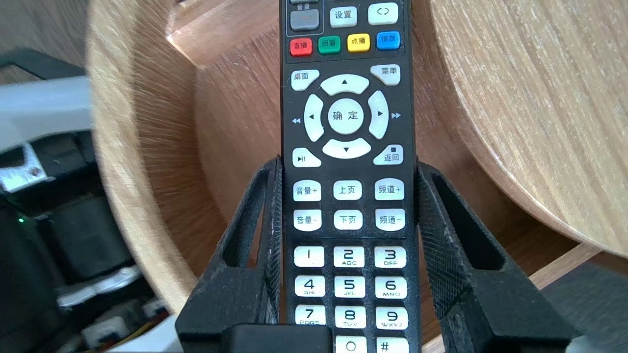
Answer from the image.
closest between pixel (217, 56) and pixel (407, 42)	Pixel (407, 42)
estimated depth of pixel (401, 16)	11 centimeters
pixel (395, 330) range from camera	10 centimeters
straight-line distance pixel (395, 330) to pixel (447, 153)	20 centimeters
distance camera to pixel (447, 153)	27 centimeters
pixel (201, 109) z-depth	25 centimeters
